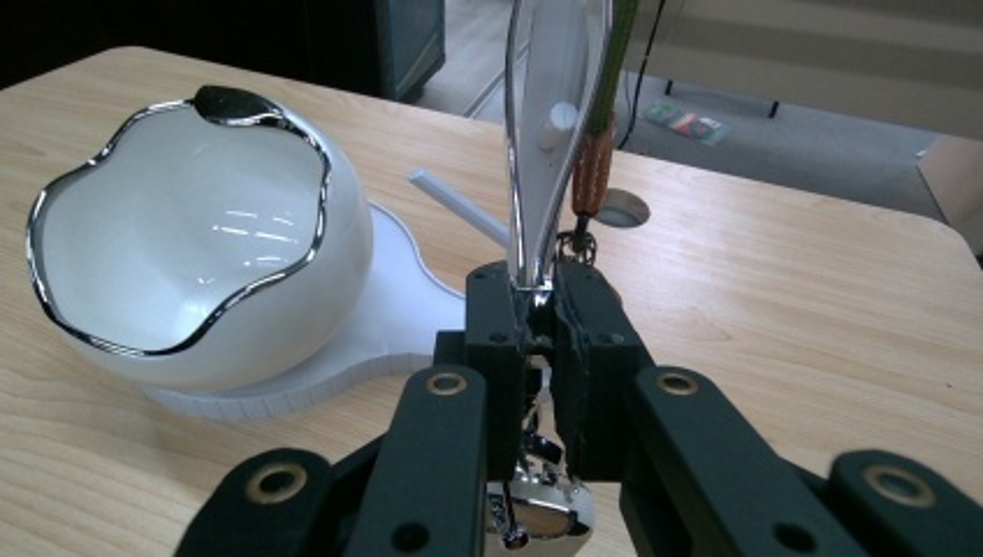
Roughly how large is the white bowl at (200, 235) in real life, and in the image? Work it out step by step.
Actual size: about 12.0 cm
Opposite edges: (80, 351), (333, 144)
Apparent size = sqrt((333 - 80)^2 + (351 - 144)^2) = 327 px
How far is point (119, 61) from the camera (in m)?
0.507
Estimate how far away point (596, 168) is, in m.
0.178
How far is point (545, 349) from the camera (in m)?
0.094
